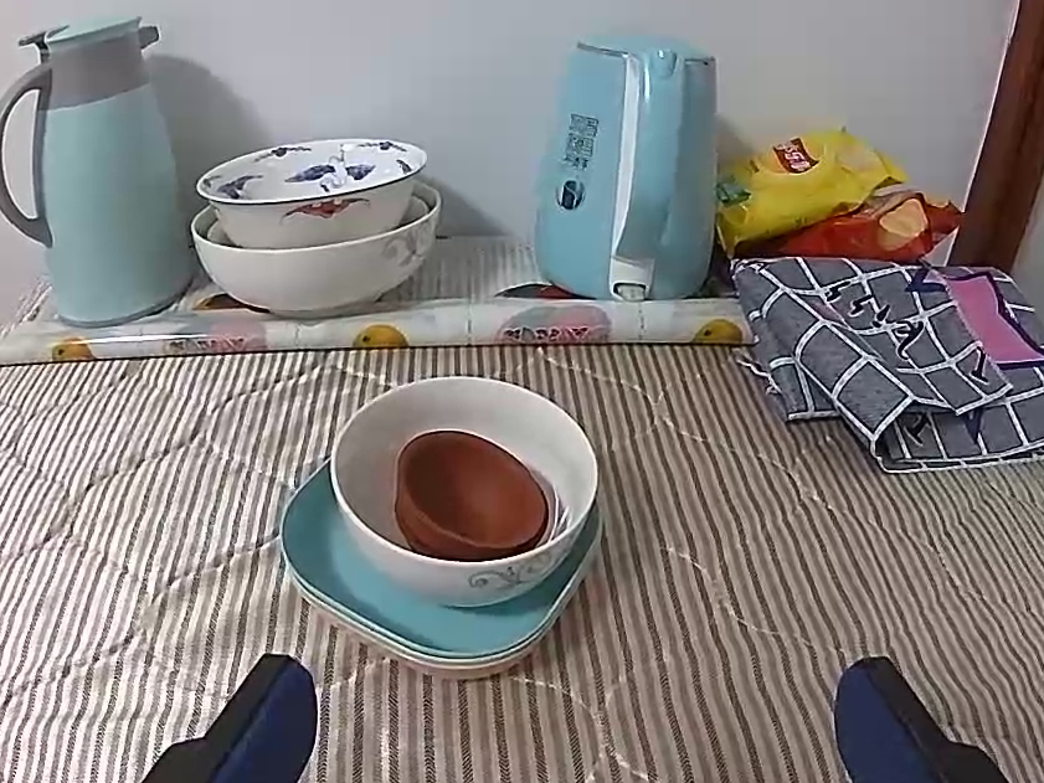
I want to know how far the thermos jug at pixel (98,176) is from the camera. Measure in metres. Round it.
0.46 metres

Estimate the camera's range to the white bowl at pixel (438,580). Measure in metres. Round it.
0.31 metres

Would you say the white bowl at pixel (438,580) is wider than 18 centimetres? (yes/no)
no

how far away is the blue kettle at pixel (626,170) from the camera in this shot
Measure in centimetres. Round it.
51 centimetres

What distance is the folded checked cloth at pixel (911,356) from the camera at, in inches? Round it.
21 inches

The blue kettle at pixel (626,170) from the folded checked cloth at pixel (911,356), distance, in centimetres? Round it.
25 centimetres

